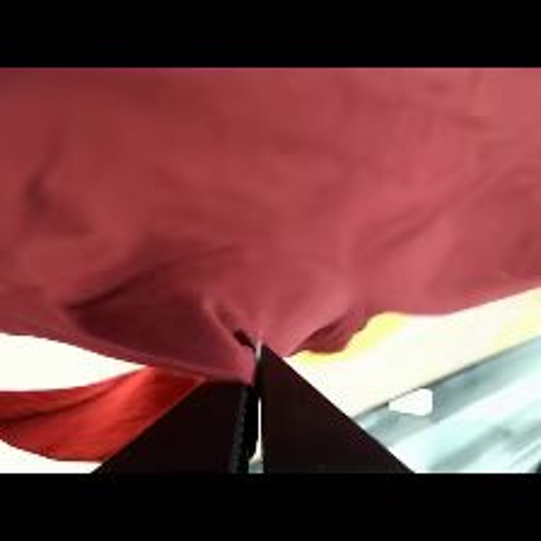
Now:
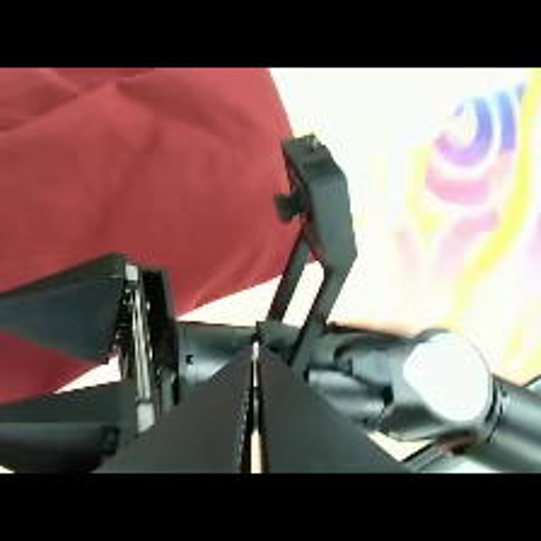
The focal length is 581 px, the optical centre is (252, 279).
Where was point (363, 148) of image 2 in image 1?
out of view
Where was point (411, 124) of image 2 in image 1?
out of view
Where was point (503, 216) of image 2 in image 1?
out of view
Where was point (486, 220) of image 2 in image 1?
out of view
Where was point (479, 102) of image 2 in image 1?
out of view
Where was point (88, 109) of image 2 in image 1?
out of view
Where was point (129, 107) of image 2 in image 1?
out of view
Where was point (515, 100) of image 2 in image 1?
out of view
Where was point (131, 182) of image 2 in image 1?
out of view
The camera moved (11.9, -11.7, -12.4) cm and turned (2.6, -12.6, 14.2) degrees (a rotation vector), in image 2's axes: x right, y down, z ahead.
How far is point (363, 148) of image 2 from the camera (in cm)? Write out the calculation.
In image 1: out of view, so can't triangulate
Depth by eye ≈ 53.9 cm
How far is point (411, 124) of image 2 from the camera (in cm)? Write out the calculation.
In image 1: out of view, so can't triangulate
Depth by eye ≈ 57.2 cm
